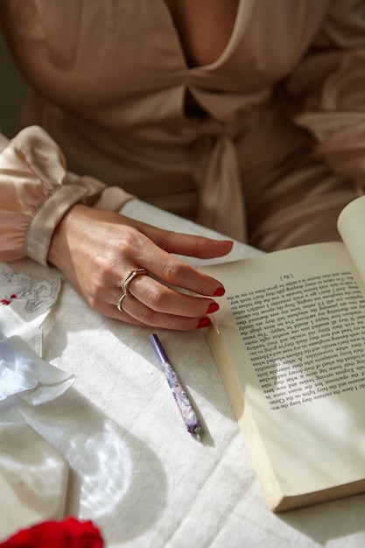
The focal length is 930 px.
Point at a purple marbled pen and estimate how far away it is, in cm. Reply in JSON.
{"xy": [176, 389], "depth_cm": 84.4}
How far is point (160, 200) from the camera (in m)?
1.22
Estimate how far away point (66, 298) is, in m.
0.94
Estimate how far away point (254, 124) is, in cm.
120.5
